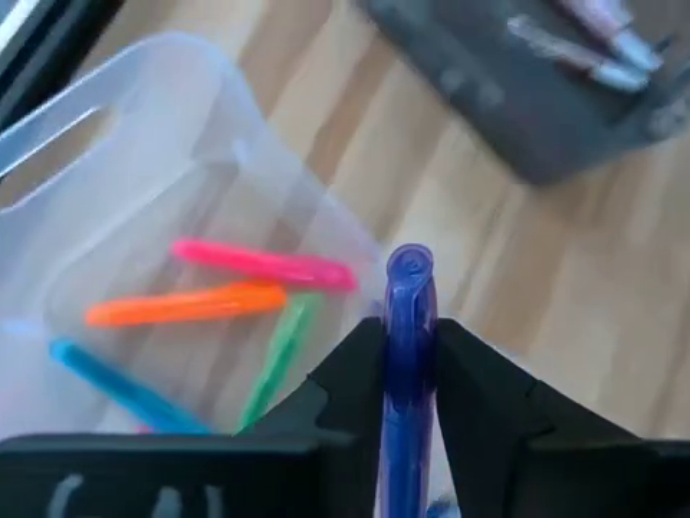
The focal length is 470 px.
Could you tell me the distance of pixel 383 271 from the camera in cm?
23.1

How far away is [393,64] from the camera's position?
25.2 centimetres

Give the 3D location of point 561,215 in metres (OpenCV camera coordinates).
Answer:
(0.118, -0.024, 0.247)

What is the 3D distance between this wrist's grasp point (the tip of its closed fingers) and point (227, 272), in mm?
133

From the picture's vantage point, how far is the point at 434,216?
0.786 ft

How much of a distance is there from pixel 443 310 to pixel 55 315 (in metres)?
0.180

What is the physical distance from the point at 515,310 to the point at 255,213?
0.140 metres

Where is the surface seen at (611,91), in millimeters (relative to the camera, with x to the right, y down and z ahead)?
(147, -92, 248)

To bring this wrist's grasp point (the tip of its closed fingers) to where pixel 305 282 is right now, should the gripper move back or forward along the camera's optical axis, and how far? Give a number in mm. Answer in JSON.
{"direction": "forward", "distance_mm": 114}

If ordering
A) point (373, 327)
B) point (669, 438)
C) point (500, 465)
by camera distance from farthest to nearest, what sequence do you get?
point (669, 438) > point (373, 327) > point (500, 465)

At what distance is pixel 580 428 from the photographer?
0.193 ft

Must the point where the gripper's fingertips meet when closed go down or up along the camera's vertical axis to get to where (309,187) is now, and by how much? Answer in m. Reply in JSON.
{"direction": "up", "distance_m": 0.056}

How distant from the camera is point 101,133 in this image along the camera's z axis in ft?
0.756

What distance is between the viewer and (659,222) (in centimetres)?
25.1

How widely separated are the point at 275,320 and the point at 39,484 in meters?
0.187

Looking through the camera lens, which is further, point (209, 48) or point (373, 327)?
point (209, 48)

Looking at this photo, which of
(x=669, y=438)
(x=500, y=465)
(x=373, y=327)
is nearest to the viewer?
(x=500, y=465)

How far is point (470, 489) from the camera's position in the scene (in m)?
0.077

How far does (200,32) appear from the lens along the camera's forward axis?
0.801ft

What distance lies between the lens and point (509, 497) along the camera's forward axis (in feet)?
0.203

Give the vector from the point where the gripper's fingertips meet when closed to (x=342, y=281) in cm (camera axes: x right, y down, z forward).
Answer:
(-1.7, -0.9, 11.7)

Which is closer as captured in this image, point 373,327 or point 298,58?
point 373,327

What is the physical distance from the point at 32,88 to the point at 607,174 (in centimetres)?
29.7

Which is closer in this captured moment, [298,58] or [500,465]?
[500,465]

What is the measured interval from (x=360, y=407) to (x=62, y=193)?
0.214 metres

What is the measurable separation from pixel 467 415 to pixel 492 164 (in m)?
0.196

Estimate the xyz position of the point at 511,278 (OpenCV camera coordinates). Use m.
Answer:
(0.087, 0.010, 0.238)
